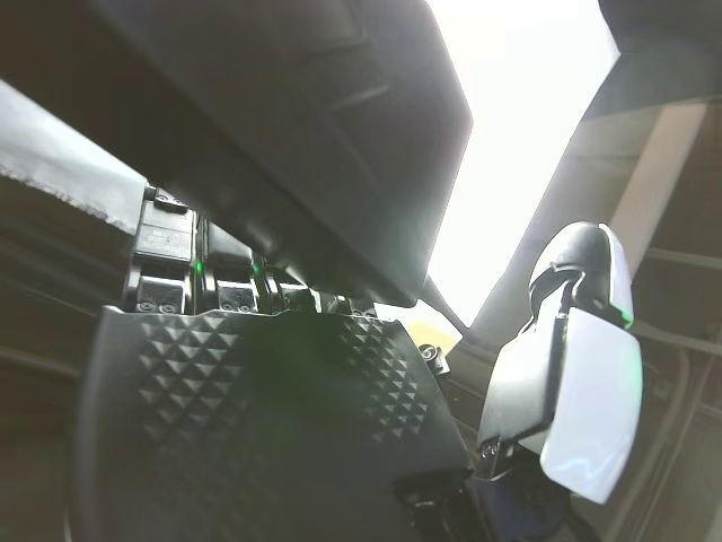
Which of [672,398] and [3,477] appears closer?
[3,477]

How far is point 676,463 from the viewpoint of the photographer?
1.789 meters

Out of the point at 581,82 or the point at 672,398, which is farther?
the point at 672,398

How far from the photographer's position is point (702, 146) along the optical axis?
6.404 feet

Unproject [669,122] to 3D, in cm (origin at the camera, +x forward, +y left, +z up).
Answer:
(195.2, -158.9, 94.0)

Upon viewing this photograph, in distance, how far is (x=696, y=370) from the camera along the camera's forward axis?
185.3cm

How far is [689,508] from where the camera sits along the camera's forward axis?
5.602 feet

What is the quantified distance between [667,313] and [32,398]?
2.466 m

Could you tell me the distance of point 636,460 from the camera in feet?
6.051

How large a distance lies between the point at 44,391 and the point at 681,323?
2.483 metres

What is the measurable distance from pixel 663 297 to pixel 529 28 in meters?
1.938

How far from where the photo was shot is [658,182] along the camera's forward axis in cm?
188.6

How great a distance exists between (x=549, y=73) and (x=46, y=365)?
865 mm

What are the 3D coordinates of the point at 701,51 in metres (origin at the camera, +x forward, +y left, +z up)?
(0.761, -0.697, 0.524)

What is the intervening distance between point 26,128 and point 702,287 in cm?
254.4

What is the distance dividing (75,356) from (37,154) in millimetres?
277

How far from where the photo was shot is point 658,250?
1975mm

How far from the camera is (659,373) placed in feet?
6.266

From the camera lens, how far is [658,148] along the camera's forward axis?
6.358 ft

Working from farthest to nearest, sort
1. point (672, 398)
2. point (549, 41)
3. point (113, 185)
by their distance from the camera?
point (672, 398) → point (549, 41) → point (113, 185)

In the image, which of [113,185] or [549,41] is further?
[549,41]

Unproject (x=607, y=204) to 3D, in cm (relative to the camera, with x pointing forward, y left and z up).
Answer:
(194.8, -123.1, 48.9)

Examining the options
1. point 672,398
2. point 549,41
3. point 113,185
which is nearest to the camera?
point 113,185
